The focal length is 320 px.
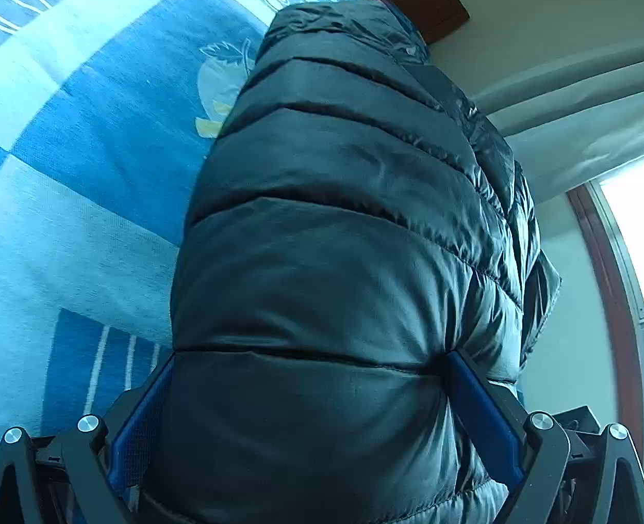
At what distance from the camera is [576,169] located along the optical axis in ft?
1.899

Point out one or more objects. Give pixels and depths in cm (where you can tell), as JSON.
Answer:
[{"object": "blue patterned bedspread", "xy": [54, 179], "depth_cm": 8.1}, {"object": "black puffer jacket", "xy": [337, 233]}]

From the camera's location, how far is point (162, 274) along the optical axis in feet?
0.361

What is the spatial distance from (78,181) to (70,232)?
21mm

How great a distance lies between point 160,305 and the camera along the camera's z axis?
4.16 inches

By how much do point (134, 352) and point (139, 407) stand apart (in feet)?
0.095

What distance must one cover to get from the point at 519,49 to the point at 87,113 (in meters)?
1.536

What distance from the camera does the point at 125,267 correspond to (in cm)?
9.8

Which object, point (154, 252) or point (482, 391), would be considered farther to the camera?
point (154, 252)

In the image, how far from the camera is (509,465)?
0.058 metres

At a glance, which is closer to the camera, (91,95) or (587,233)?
(91,95)

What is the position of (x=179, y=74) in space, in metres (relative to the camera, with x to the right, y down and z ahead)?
(-0.079, -0.105, 0.140)

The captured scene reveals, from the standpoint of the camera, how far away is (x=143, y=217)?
4.30 inches

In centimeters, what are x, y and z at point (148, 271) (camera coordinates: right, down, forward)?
(-6.5, 0.3, 10.5)

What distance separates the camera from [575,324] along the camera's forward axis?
0.566 m

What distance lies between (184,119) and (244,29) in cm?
12.7

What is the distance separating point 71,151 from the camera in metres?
0.088

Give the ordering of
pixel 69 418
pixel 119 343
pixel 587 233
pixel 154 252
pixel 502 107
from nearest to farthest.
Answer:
1. pixel 69 418
2. pixel 119 343
3. pixel 154 252
4. pixel 587 233
5. pixel 502 107
